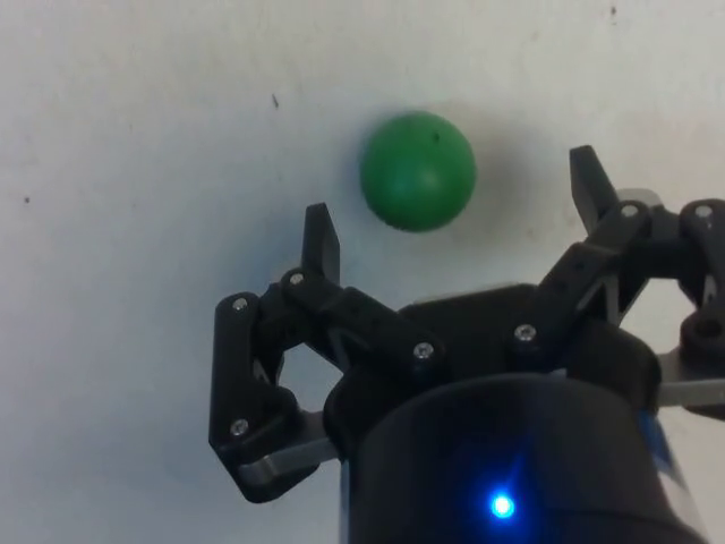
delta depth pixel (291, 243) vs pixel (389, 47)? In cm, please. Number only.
5.1
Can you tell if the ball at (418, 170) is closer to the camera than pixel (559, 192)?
Yep.
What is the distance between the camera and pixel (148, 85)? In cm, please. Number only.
26.0
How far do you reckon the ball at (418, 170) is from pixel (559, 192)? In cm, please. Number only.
8.1
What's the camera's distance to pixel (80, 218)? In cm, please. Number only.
29.5
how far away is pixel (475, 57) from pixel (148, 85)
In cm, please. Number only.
12.2
